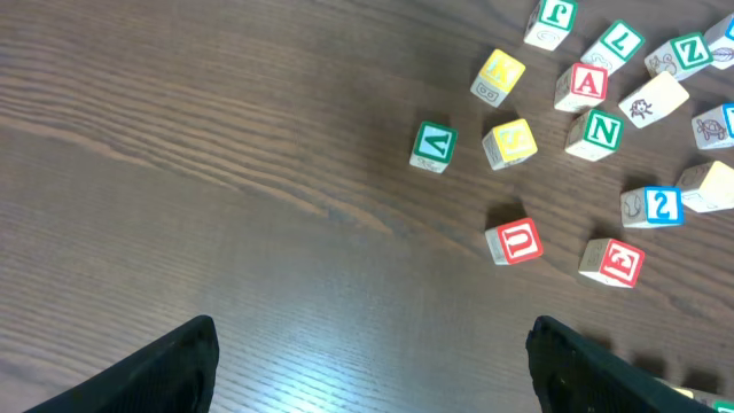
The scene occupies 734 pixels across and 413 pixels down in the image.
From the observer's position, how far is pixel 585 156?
32.4 cm

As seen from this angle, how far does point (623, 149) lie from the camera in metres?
0.331

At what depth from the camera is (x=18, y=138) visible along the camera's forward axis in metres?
0.331

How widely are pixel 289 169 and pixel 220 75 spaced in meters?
0.111

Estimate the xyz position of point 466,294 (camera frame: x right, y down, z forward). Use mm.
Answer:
(80, 73, 312)

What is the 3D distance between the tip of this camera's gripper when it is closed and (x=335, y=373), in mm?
232

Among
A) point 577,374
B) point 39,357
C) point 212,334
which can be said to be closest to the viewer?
point 577,374

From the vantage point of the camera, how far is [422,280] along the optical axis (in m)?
0.313

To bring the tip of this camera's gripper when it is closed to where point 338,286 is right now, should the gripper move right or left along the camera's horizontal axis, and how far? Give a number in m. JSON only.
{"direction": "left", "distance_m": 0.025}

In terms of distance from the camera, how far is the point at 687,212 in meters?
0.322

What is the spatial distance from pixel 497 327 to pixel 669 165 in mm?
213

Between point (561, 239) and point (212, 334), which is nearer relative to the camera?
point (212, 334)

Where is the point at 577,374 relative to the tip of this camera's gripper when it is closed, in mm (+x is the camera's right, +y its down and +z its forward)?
(41, -2, -25)

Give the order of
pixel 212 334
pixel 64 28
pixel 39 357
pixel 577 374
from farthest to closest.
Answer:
pixel 64 28 > pixel 39 357 > pixel 212 334 > pixel 577 374

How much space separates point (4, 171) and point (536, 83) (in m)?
0.483

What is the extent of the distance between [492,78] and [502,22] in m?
0.083

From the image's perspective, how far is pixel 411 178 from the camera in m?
0.326

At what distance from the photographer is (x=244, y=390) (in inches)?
11.81

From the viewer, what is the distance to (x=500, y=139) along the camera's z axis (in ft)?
0.987

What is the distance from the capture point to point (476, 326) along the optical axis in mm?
308

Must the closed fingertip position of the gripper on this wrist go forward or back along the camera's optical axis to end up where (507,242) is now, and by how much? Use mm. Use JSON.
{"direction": "forward", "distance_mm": 193}

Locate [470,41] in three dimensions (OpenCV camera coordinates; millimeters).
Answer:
(94, -154, 346)

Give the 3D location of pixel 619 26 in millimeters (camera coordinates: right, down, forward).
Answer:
(215, -155, 316)

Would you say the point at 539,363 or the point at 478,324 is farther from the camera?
the point at 478,324

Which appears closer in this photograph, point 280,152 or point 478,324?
point 478,324

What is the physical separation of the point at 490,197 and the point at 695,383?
223 millimetres

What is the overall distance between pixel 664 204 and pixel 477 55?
0.200 m
